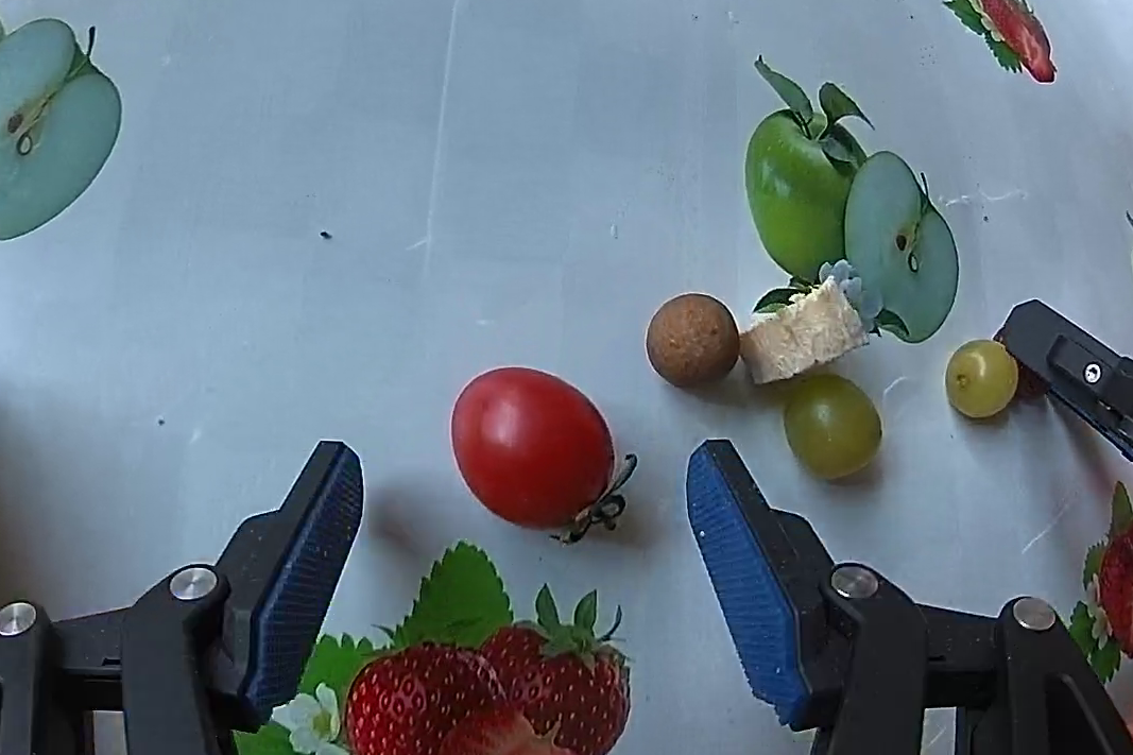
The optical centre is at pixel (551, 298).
I need the 3D location of the yellow-green grape in the camera's coordinate frame (x right, y down, z forward). What is it in cm?
(13.7, 2.8, 15.9)
